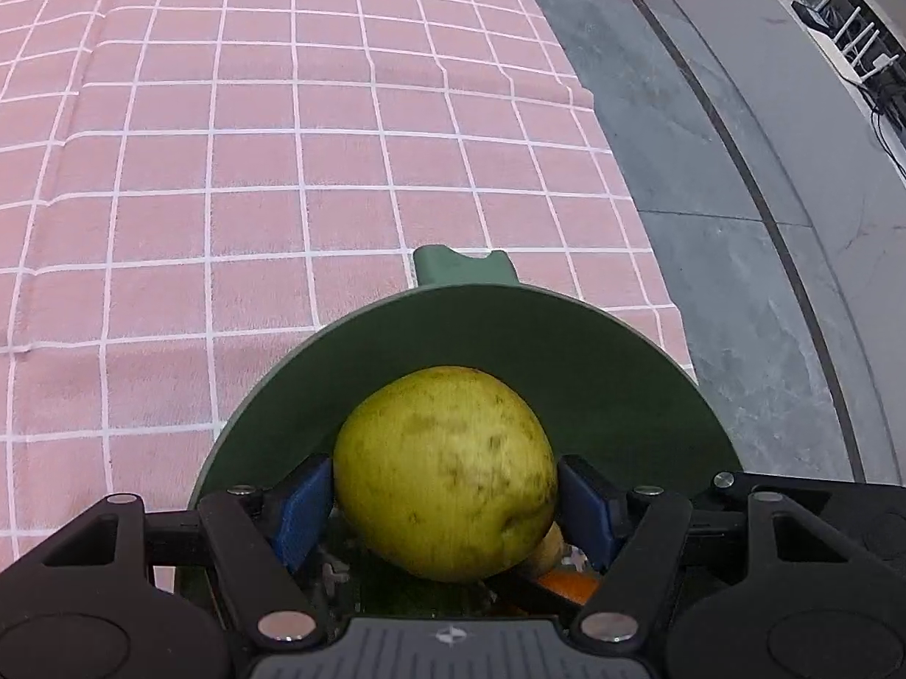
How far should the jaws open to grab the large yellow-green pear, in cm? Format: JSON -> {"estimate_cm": 5.5}
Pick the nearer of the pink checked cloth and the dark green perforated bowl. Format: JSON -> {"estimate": "dark green perforated bowl"}
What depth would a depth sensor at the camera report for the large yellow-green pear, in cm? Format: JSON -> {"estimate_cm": 12.5}
